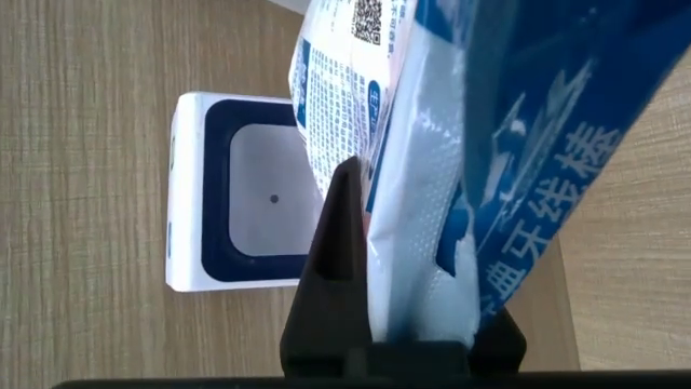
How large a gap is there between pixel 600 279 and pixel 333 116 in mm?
270

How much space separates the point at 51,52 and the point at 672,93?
37.2 cm

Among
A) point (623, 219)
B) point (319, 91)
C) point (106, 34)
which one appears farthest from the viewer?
point (623, 219)

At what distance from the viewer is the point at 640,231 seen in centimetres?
25.4

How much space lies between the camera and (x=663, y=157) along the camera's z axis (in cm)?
24.2

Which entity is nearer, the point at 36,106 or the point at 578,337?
the point at 36,106

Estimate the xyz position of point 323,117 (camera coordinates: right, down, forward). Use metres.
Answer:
(-0.009, -0.030, 0.141)

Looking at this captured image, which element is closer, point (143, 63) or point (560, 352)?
point (143, 63)

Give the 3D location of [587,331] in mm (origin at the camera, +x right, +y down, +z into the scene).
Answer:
(198, 113, 287)

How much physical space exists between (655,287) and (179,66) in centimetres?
34.5

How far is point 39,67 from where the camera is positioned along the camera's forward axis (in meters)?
0.173

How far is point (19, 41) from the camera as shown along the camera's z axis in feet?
0.561

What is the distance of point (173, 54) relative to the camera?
0.658ft

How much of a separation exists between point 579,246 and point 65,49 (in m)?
0.374

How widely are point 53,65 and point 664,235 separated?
38.3cm

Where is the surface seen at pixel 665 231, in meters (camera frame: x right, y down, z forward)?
(0.220, 0.027, 0.242)

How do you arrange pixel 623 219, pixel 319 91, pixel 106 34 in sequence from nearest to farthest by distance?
pixel 319 91, pixel 106 34, pixel 623 219

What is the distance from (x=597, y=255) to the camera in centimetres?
28.0

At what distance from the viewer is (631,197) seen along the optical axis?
0.260 meters

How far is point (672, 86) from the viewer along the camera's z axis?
0.784 ft

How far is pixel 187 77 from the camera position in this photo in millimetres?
202

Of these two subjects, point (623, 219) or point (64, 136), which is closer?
point (64, 136)

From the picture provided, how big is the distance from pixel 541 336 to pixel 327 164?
0.260 meters
